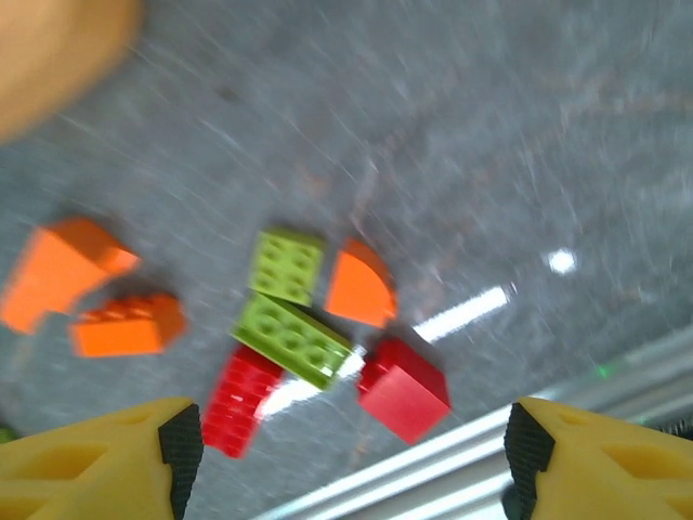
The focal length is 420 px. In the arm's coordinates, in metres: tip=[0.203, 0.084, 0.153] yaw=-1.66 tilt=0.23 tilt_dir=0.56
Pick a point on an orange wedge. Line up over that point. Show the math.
Orange wedge: pixel (360, 285)
Spot straight below the gripper: (389, 252)
Error right in the image ≈ -0.012 m
Error up in the image ≈ -0.008 m
Image right, in the arm's axes = (cos(yaw), sin(yaw)) = (cos(-1.66), sin(-1.66)) = (-0.089, -0.996)
Image up, in the arm's axes = (-sin(yaw), cos(yaw)) = (0.996, -0.089)
Move = error right · image right + error up · image up = -0.012 · (-0.089, -0.996) + (-0.008) · (0.996, -0.089) = (-0.007, 0.013) m
Goal = tip + move = (0.203, 0.084) + (-0.007, 0.013) = (0.196, 0.097) m
Distance to move = √((-0.007)² + 0.013²) = 0.015 m
Lined up already (within 0.02 m)? 0.015 < 0.02, so yes
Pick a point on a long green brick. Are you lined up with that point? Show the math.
Long green brick: pixel (290, 341)
Spot straight below the gripper: (389, 252)
Error right in the image ≈ -0.054 m
Error up in the image ≈ -0.050 m
Image right, in the arm's axes = (cos(yaw), sin(yaw)) = (cos(-1.66), sin(-1.66)) = (-0.089, -0.996)
Image up, in the arm's axes = (-sin(yaw), cos(yaw)) = (0.996, -0.089)
Move = error right · image right + error up · image up = -0.054 · (-0.089, -0.996) + (-0.050) · (0.996, -0.089) = (-0.045, 0.058) m
Goal = tip + move = (0.203, 0.084) + (-0.045, 0.058) = (0.158, 0.142) m
Distance to move = √((-0.045)² + 0.058²) = 0.073 m
Lined up (within 0.02 m)? 0.073 ≥ 0.02, so no
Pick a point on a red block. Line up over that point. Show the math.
Red block: pixel (403, 388)
Spot straight below the gripper: (389, 252)
Error right in the image ≈ 0.011 m
Error up in the image ≈ -0.062 m
Image right, in the arm's axes = (cos(yaw), sin(yaw)) = (cos(-1.66), sin(-1.66)) = (-0.089, -0.996)
Image up, in the arm's axes = (-sin(yaw), cos(yaw)) = (0.996, -0.089)
Move = error right · image right + error up · image up = 0.011 · (-0.089, -0.996) + (-0.062) · (0.996, -0.089) = (-0.063, -0.005) m
Goal = tip + move = (0.203, 0.084) + (-0.063, -0.005) = (0.140, 0.079) m
Distance to move = √((-0.063)² + (-0.005)²) = 0.063 m
Lined up already (within 0.02 m)? 0.063 ≥ 0.02, so no
